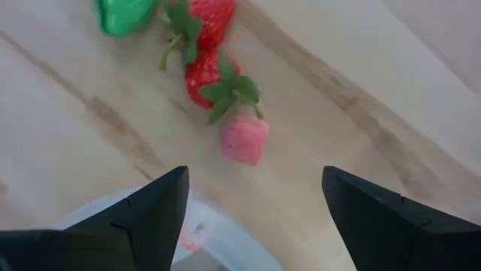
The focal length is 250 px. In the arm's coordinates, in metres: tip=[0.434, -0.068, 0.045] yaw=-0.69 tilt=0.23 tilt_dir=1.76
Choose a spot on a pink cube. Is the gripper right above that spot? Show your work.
Pink cube: pixel (244, 139)
Spot straight below the gripper: (270, 145)
Offset right in the image ≈ -0.013 m
Offset up in the image ≈ 0.009 m
Image right, in the arm's axes = (cos(yaw), sin(yaw)) = (cos(-0.69), sin(-0.69)) = (0.771, -0.637)
Image up, in the arm's axes = (-sin(yaw), cos(yaw)) = (0.637, 0.771)
Move = offset right · image right + offset up · image up = -0.013 · (0.771, -0.637) + 0.009 · (0.637, 0.771) = (-0.004, 0.015) m
New position = tip + move = (0.434, -0.068) + (-0.004, 0.015) = (0.430, -0.053) m
Length of the move = √((-0.004)² + 0.015²) = 0.016 m
Lined up (within 0.02 m)? 0.016 < 0.02, so yes
